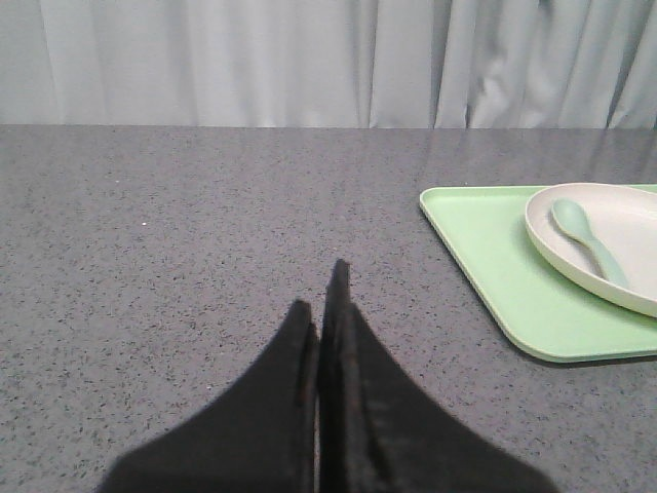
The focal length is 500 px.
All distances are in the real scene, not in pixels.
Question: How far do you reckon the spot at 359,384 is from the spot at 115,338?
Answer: 32.9 centimeters

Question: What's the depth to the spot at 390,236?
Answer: 50.5 centimeters

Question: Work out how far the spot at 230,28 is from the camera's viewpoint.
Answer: 68.6 centimeters

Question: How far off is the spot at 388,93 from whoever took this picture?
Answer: 76.6 centimeters

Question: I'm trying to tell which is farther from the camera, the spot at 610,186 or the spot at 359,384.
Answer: The spot at 610,186

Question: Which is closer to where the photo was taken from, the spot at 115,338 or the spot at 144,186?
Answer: The spot at 115,338

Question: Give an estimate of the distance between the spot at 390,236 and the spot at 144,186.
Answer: 28.0 centimeters

